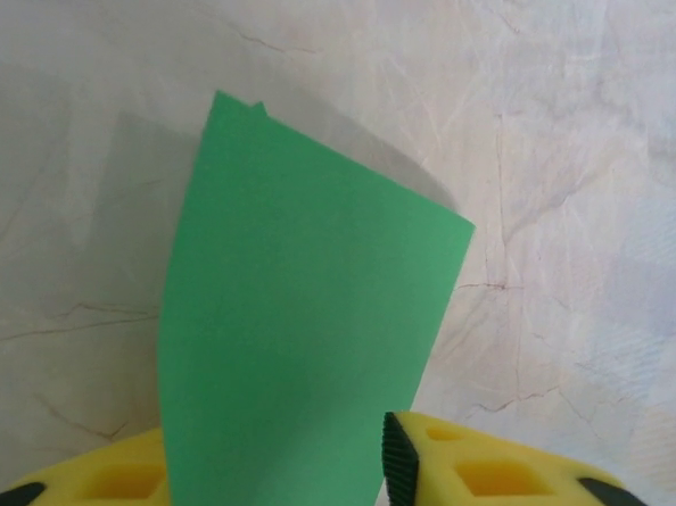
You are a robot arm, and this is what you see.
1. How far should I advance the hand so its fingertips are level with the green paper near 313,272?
2.2 cm
